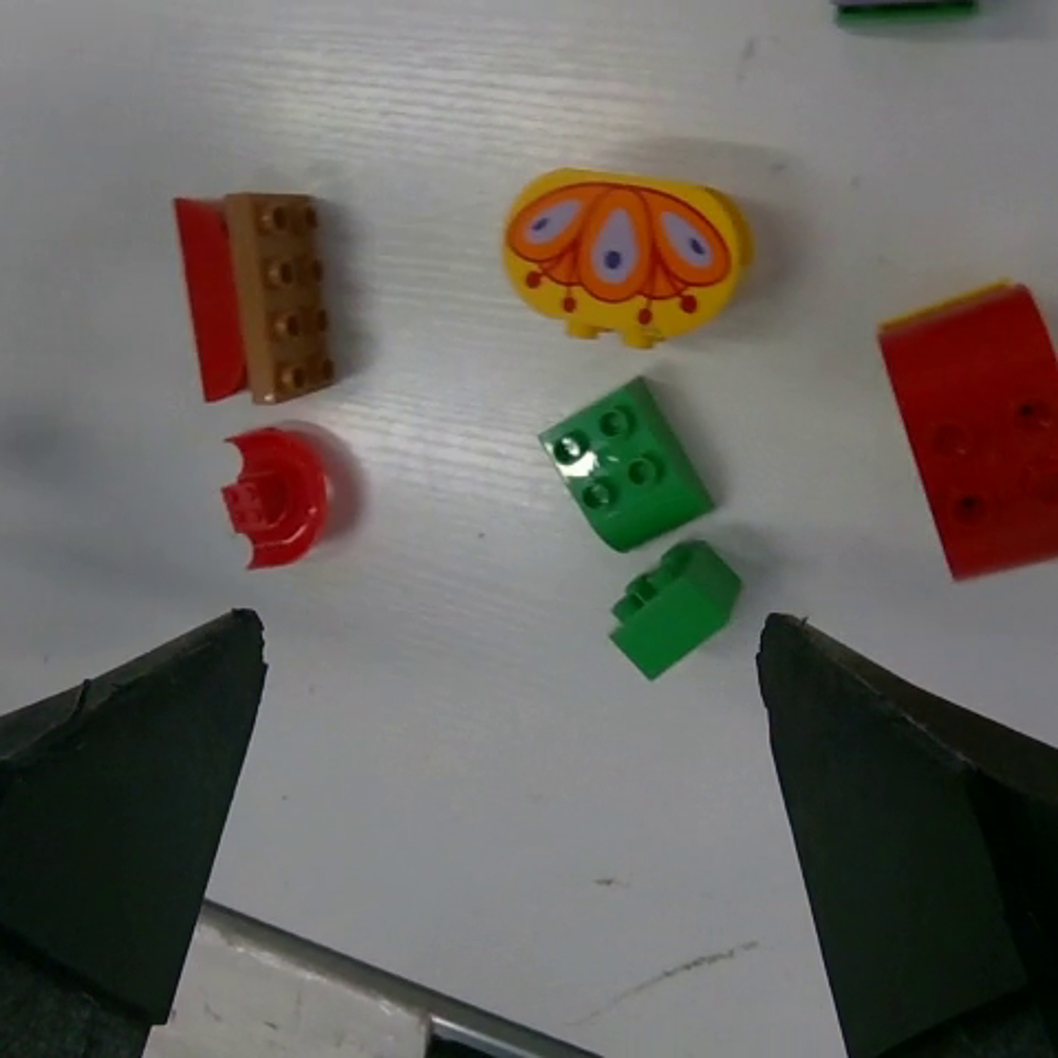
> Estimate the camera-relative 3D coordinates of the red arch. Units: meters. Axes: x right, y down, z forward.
-0.092, -0.010, 0.307
